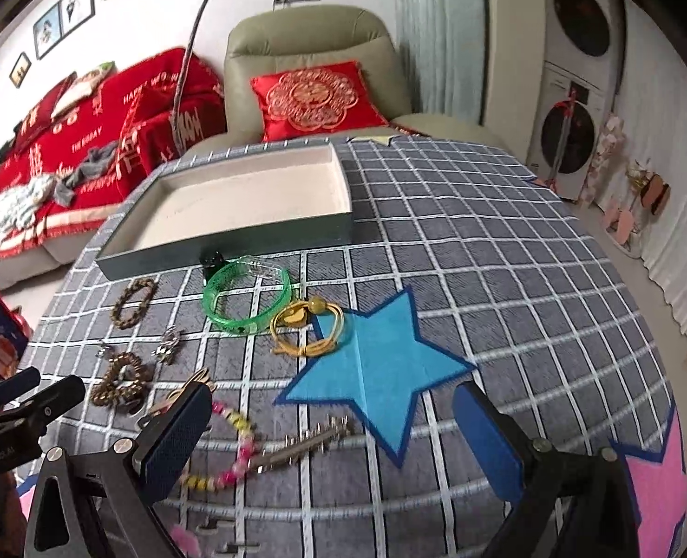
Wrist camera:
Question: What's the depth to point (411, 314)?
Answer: 211 millimetres

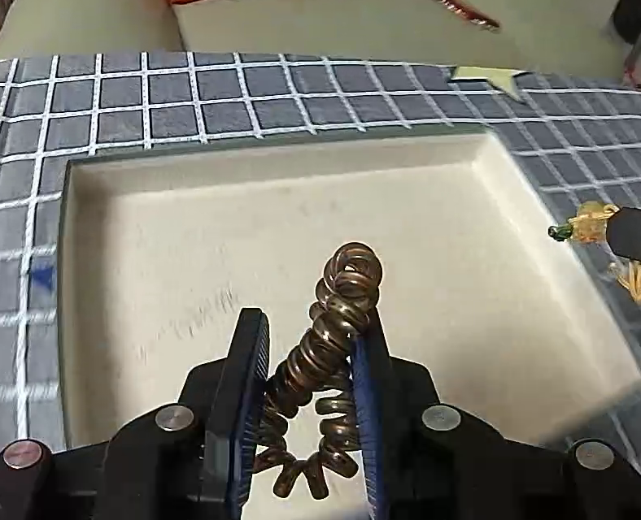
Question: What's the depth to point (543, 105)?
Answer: 446 millimetres

